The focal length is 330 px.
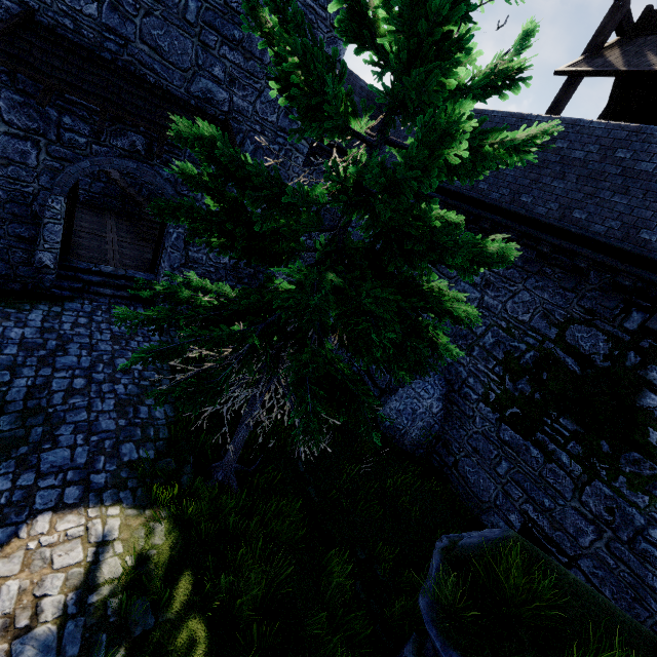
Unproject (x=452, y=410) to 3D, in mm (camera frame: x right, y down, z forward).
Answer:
(4069, 2684, 10805)

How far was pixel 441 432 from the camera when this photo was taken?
11.0m

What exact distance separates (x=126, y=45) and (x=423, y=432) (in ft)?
44.1

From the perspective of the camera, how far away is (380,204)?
129 inches

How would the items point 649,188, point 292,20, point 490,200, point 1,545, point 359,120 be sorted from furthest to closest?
point 490,200 → point 649,188 → point 1,545 → point 359,120 → point 292,20

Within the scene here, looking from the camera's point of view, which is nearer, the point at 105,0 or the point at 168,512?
the point at 168,512

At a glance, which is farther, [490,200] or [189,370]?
[490,200]

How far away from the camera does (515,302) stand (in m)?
9.67

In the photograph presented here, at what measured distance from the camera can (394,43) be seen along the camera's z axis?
10.6 feet

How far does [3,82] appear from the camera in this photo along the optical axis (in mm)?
7402

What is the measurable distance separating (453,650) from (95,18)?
13.8 meters

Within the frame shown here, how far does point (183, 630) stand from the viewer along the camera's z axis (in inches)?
176

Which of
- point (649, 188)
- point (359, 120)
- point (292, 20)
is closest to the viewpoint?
point (292, 20)

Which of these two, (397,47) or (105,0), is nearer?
(397,47)

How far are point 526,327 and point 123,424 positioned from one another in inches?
410

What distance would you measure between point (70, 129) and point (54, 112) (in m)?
0.41

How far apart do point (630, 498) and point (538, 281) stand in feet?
18.1

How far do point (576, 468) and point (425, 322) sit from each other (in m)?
7.49

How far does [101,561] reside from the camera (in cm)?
478

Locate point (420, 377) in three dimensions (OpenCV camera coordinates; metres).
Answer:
(3.31, 1.76, 11.84)

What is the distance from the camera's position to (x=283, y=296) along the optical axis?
3248 millimetres

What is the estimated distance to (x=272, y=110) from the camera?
1027 centimetres

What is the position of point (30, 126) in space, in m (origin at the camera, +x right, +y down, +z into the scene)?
(-7.24, -4.90, 7.97)
